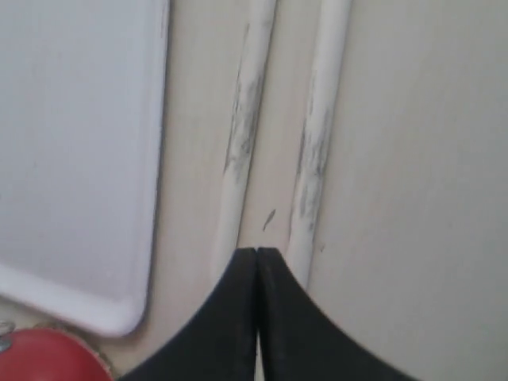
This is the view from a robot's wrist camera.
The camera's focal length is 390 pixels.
With respect to the fingers, the white tray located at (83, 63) is located on the left.
The gripper's vertical error to the white tray, expressed in its own frame, is 5.0 centimeters up.
